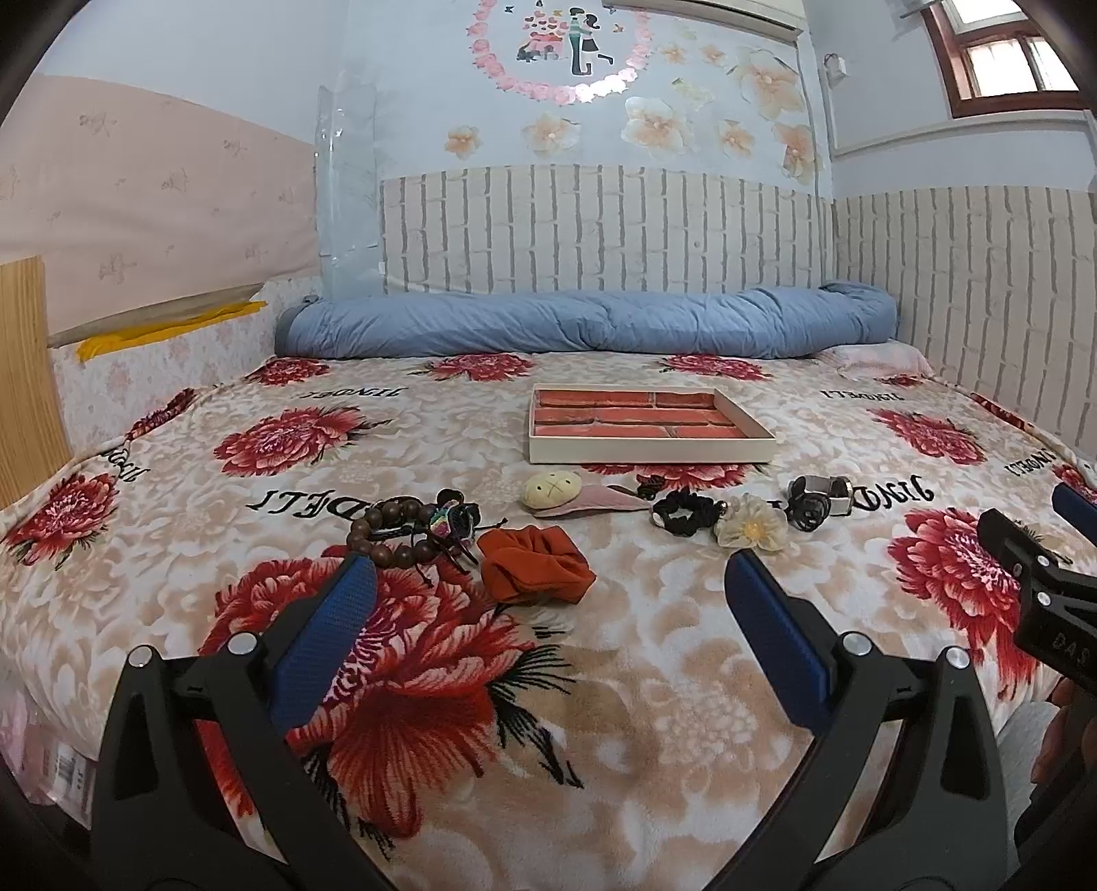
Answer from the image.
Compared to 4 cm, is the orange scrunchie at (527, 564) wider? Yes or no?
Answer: yes
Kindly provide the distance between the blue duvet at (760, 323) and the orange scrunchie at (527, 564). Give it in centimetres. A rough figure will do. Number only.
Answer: 111
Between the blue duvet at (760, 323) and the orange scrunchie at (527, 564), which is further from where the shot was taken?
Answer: blue duvet
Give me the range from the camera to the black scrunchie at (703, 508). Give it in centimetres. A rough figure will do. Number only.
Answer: 39
